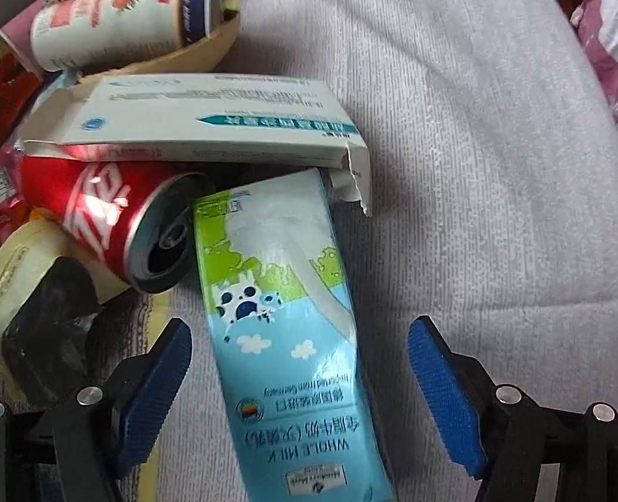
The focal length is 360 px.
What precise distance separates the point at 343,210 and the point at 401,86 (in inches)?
3.09

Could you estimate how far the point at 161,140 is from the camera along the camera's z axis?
0.346 ft

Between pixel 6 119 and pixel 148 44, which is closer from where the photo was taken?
pixel 148 44

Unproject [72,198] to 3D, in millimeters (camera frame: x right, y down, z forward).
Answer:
(-91, -19, 118)

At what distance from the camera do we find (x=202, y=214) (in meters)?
0.127

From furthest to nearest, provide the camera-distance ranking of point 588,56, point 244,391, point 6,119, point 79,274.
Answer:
point 6,119
point 588,56
point 79,274
point 244,391

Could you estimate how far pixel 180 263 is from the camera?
0.148 metres

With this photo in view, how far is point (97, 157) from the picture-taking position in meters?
0.111

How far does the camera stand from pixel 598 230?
0.461 feet

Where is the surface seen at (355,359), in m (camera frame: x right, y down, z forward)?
(0.014, 0.034, 0.108)

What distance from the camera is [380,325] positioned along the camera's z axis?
147mm

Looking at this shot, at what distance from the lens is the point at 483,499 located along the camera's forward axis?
0.045 metres

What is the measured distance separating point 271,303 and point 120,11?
0.161 m

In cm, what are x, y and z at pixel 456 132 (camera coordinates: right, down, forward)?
(7.4, -5.8, 16.3)

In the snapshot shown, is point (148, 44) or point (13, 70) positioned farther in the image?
point (13, 70)

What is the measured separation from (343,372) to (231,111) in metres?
0.096

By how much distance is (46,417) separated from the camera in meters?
0.064

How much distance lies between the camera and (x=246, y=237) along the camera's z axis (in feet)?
0.406

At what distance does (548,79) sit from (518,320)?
5.79 inches

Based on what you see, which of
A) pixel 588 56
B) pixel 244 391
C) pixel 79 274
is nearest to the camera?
pixel 244 391

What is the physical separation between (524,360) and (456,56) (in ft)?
0.548

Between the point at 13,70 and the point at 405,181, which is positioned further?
the point at 13,70

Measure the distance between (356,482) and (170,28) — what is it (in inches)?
8.10
